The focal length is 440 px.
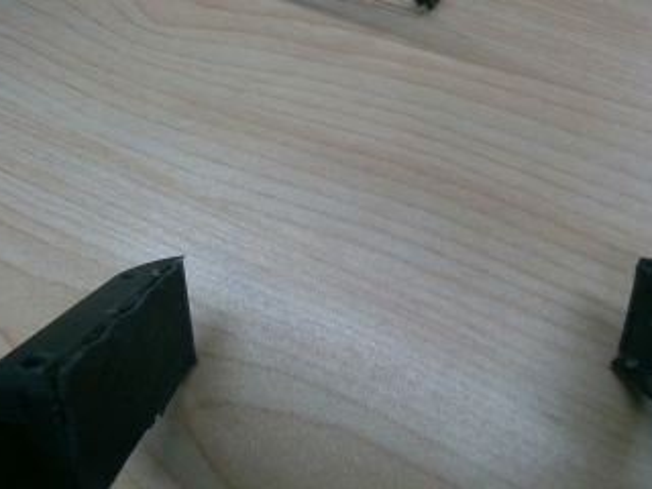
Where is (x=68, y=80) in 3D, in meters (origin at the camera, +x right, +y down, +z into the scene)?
(-0.076, -0.048, 0.137)

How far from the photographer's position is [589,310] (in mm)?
93

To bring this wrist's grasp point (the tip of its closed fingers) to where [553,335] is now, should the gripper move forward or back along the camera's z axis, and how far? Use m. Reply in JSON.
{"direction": "back", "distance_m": 0.019}

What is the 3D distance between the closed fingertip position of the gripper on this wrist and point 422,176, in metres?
0.027

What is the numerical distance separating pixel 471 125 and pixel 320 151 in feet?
0.138

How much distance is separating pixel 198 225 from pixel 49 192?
4.1cm

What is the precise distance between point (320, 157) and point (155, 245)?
0.046m

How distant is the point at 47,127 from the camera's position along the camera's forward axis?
0.129 meters

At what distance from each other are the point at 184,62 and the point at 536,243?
0.372 feet

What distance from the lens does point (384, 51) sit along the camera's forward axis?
0.133 meters

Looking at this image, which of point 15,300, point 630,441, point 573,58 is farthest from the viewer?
point 573,58

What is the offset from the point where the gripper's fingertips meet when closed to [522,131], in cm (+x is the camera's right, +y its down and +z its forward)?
(3.5, -3.9, 0.5)

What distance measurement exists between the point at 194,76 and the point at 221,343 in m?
0.081

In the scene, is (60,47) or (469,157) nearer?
(469,157)

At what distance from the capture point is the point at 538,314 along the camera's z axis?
0.094m

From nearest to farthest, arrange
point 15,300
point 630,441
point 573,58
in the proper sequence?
point 630,441, point 15,300, point 573,58

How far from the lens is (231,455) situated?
0.287 feet

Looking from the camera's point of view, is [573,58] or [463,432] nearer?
[463,432]

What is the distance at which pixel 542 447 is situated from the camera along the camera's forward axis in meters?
0.083

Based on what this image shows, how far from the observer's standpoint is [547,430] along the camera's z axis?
84 millimetres

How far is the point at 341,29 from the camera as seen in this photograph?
0.139 meters

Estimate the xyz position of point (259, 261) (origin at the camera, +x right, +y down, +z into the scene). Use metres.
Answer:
(-0.015, 0.004, 0.105)

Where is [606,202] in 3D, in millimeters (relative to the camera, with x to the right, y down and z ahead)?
(70, -11, 105)

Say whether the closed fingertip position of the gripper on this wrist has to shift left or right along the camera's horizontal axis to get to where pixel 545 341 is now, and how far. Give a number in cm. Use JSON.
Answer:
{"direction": "right", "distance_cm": 2.8}

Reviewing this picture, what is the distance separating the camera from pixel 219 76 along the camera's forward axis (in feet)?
0.437

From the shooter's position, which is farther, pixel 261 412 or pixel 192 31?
pixel 192 31
